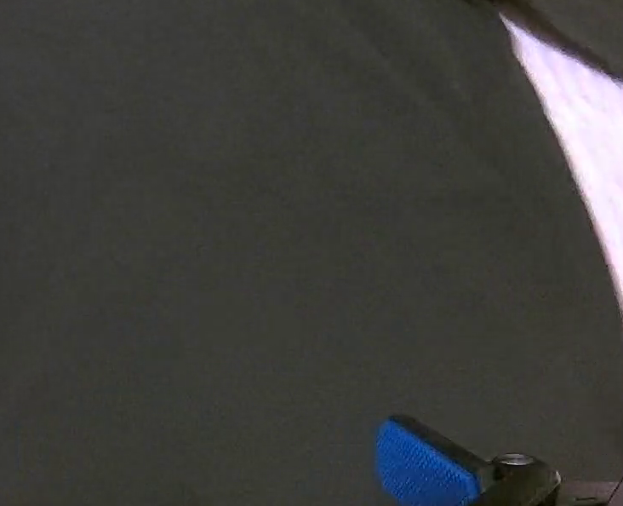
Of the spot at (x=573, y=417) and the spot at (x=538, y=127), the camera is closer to the spot at (x=573, y=417).
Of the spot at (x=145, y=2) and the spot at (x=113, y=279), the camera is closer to the spot at (x=113, y=279).
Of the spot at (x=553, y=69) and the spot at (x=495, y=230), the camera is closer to the spot at (x=495, y=230).
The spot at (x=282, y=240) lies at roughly 33.8 cm from the camera.
